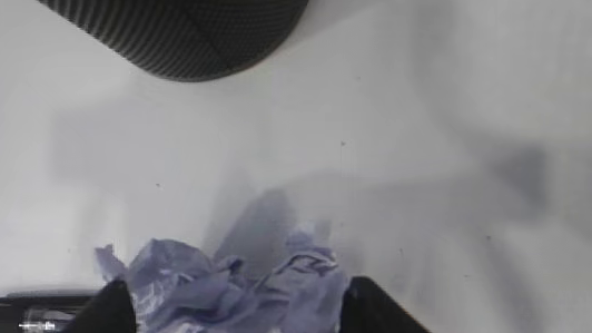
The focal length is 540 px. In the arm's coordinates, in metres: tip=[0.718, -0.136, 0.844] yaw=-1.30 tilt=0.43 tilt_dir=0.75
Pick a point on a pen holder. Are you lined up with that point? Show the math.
Pen holder: pixel (193, 7)
Spot straight below the gripper: (265, 251)
Offset right in the picture ≈ -0.008 m
Offset up in the picture ≈ 0.065 m
Picture right, in the arm's axes = (cos(yaw), sin(yaw)) = (cos(-1.30), sin(-1.30)) = (0.267, -0.964)
Picture up, in the arm's axes = (-sin(yaw), cos(yaw)) = (0.964, 0.267)
Move = offset right × picture right + offset up × picture up = -0.008 × (0.267, -0.964) + 0.065 × (0.964, 0.267) = (0.061, 0.025) m
Target = tip + move = (0.718, -0.136) + (0.061, 0.025) = (0.779, -0.111) m
Distance to move = √(0.061² + 0.025²) = 0.066 m
Lined up (within 0.02 m)? 0.066 ≥ 0.02, so no
